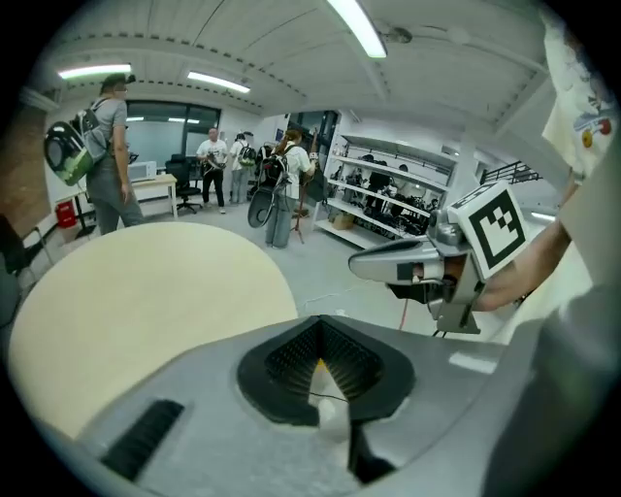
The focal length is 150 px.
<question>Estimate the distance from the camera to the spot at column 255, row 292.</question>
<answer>0.36 metres</answer>
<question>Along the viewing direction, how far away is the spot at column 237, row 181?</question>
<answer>3.26 metres</answer>
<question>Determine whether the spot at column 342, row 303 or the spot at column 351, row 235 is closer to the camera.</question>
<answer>The spot at column 342, row 303</answer>
